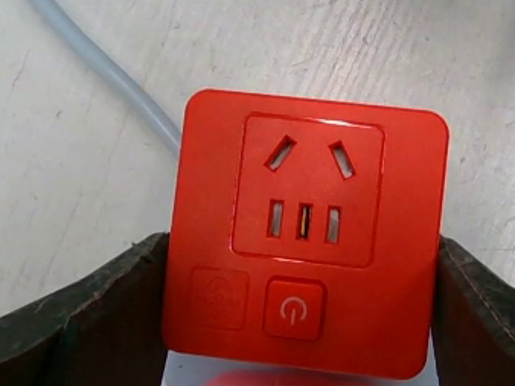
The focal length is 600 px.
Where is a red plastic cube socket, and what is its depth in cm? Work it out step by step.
Pixel: (310, 200)
Edge pixels: (291, 364), (319, 100)
Size in the image = √((319 - 291)² + (364 - 100)²) = 265 px
True size ≈ 5.8 cm
Distance from the camera = focal length × true size / size in the image = 600 × 5.8 / 265 = 13.1 cm
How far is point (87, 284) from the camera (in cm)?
10.9
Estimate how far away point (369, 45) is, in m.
0.220
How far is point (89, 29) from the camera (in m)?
0.225
